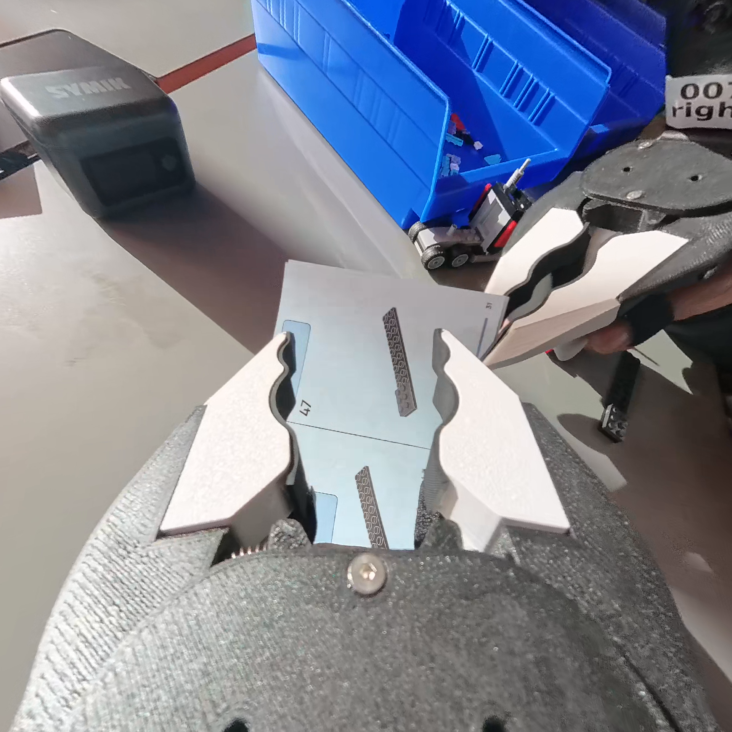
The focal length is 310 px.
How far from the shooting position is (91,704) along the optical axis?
3.8 centimetres

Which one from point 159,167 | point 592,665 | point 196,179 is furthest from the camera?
point 196,179

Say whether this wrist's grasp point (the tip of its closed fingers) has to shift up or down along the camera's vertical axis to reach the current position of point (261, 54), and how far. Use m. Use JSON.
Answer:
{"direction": "up", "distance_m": 0.311}

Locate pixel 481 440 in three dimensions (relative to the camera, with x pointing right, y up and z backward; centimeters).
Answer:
(3.0, -1.9, -7.9)

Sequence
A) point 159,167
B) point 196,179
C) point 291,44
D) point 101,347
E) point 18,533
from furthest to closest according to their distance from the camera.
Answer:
point 291,44 → point 196,179 → point 159,167 → point 101,347 → point 18,533

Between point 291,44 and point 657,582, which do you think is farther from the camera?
point 291,44

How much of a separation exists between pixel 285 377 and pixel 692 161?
0.714 feet

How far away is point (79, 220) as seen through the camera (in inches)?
7.94

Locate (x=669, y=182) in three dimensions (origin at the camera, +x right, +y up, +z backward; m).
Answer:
(0.147, 0.089, -0.149)

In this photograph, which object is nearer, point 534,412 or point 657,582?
point 657,582

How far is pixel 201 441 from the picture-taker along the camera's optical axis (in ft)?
0.260

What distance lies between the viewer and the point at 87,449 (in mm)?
149

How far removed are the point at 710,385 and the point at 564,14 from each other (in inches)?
21.29

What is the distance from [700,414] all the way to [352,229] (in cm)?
34.5

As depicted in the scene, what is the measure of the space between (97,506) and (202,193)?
8.67 inches

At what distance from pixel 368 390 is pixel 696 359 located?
355 millimetres

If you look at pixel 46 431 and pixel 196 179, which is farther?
pixel 196 179

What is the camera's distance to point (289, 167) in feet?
0.906

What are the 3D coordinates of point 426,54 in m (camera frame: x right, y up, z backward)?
(0.074, 0.379, -0.374)

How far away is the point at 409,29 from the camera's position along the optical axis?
376 mm

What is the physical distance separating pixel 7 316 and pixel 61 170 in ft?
0.284

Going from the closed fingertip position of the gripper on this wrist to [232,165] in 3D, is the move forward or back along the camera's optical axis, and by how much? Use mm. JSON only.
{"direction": "forward", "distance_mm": 107}

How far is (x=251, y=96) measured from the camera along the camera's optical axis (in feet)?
1.011

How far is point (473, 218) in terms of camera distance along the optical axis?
10.69 inches

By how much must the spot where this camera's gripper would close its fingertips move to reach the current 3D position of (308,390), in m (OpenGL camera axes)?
(-0.030, -0.029, -0.006)

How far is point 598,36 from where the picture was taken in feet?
1.377

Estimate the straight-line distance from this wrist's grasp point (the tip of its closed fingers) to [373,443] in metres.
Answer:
0.068
